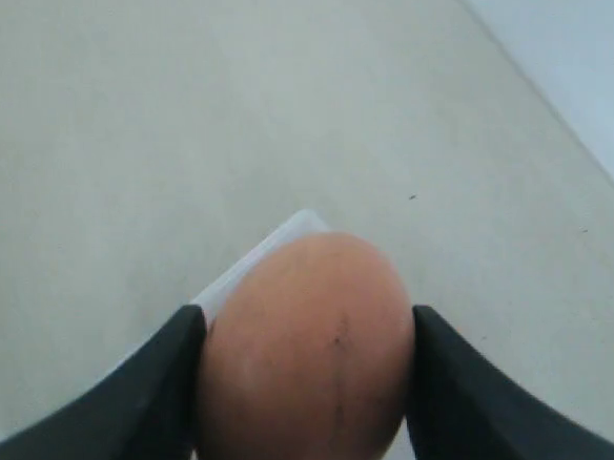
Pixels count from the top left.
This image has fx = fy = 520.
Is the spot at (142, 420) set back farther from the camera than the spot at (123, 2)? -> Nope.
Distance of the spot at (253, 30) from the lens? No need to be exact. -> 483 mm.
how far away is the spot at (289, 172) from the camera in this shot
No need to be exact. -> 427 mm.
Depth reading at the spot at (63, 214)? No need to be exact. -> 403 mm.
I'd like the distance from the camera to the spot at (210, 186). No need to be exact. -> 420 mm.
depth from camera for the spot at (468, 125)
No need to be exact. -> 452 mm.
